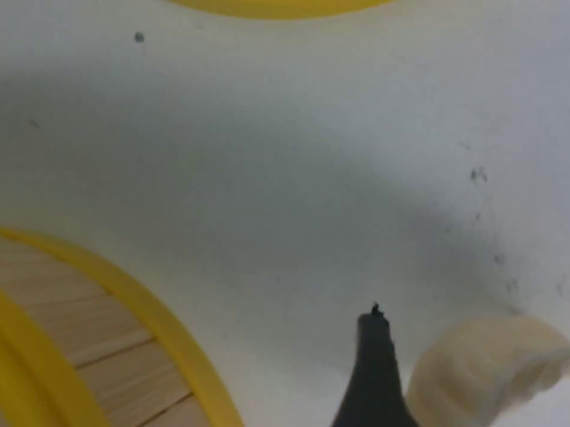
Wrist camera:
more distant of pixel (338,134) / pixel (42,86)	pixel (42,86)
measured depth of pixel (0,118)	0.159 m
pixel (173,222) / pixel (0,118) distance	0.065 m
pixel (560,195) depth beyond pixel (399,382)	0.028 m
